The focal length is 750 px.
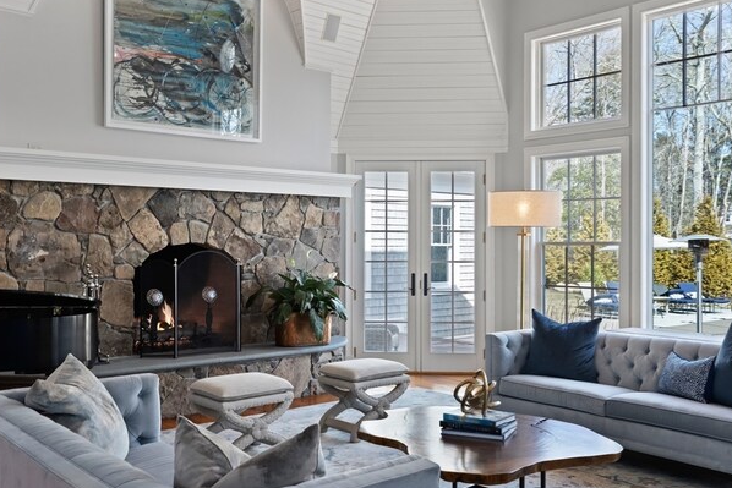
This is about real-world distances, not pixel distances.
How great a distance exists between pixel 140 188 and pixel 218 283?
979mm

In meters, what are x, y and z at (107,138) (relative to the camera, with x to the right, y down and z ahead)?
(-1.93, -0.78, 5.53)

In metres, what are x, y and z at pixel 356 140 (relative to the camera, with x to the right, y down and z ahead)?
(-0.09, -1.03, 7.40)

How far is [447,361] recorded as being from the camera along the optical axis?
7.41m

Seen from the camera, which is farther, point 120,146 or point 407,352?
point 407,352

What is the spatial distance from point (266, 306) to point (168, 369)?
125 centimetres

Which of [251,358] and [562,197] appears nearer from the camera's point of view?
[251,358]

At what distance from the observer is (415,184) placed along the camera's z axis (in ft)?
24.4

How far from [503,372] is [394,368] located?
0.78m

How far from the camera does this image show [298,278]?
6252 mm

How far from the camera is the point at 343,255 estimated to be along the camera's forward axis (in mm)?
7400

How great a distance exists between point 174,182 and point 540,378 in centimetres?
308

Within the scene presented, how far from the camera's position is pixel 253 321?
6.34 metres

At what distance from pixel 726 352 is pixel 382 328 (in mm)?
3734

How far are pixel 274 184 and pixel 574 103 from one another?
2836 mm

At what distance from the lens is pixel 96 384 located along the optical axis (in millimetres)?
2959

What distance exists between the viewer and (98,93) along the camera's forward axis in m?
5.48

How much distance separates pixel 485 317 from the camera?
7.39 meters

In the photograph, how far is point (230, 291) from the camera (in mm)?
6059

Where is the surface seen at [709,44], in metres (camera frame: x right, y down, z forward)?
(2.69, -1.56, 5.87)

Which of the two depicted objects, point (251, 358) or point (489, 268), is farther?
point (489, 268)
